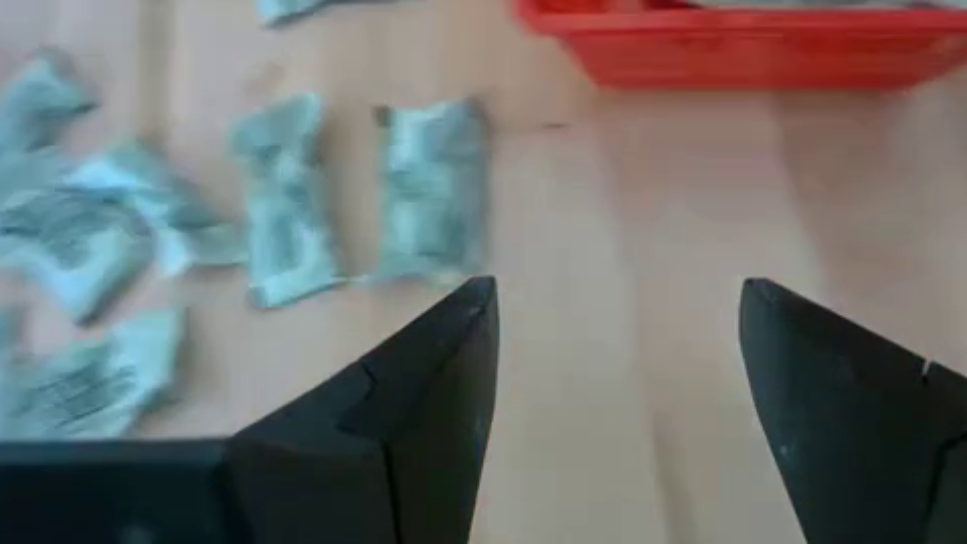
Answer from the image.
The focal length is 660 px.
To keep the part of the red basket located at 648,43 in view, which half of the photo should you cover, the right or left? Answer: Left.
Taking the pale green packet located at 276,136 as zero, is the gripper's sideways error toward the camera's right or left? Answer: Right.
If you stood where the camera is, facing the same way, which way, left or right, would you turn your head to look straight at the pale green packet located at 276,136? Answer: Left.
